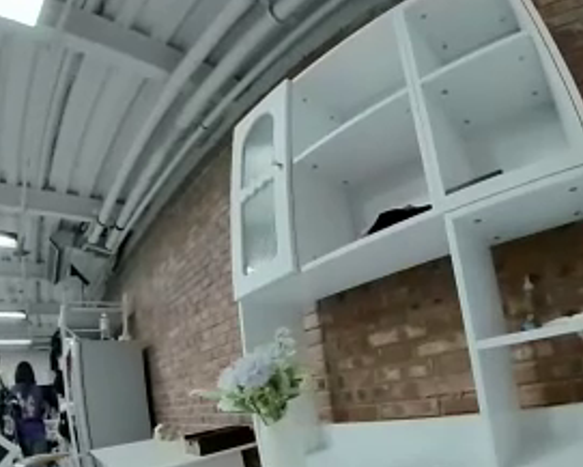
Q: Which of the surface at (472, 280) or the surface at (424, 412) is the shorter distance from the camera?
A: The surface at (472, 280) and the surface at (424, 412) differ in depth, and the closer of them is the surface at (472, 280).
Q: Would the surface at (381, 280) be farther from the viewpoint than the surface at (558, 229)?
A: yes
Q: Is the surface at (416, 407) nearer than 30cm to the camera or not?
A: no
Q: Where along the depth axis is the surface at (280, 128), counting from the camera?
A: The z-distance from the camera to the surface at (280, 128) is 102cm.
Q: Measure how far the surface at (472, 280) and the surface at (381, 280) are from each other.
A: From the surface at (472, 280) to the surface at (381, 280) it is 48cm.
